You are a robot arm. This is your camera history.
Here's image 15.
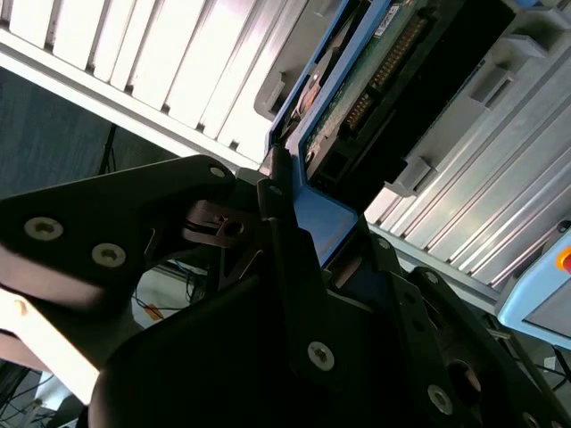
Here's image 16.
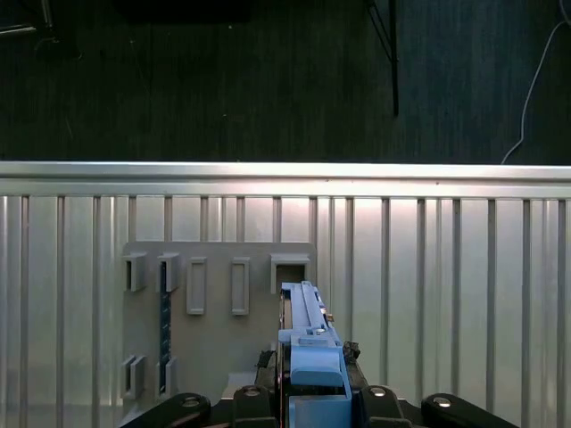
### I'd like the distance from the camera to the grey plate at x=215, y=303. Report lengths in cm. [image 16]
37.5 cm

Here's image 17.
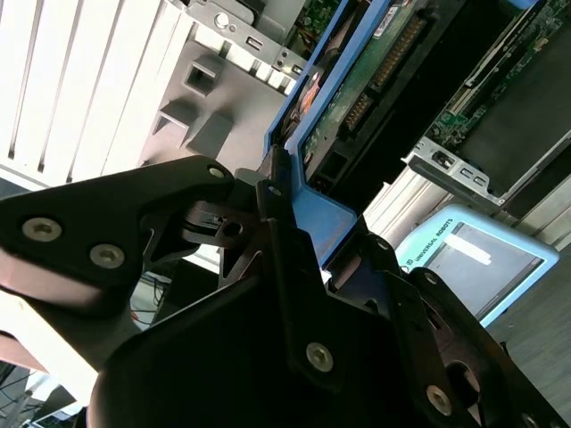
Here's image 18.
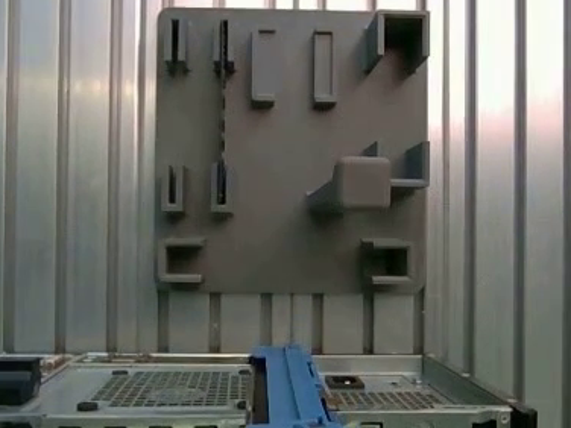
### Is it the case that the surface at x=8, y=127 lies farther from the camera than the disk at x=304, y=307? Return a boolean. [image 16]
True

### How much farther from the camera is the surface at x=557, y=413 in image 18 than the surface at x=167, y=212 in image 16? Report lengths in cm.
8.6 cm

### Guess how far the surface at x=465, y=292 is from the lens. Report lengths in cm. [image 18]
47.4 cm

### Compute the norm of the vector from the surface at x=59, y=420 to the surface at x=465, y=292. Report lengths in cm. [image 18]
31.8 cm

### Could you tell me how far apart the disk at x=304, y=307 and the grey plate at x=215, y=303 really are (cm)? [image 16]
20.2 cm

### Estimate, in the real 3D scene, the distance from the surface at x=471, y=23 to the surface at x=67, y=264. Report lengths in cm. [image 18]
36.8 cm

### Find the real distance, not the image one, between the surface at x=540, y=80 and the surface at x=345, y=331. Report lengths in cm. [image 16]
129.8 cm

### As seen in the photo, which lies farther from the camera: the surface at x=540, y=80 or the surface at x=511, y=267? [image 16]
The surface at x=540, y=80

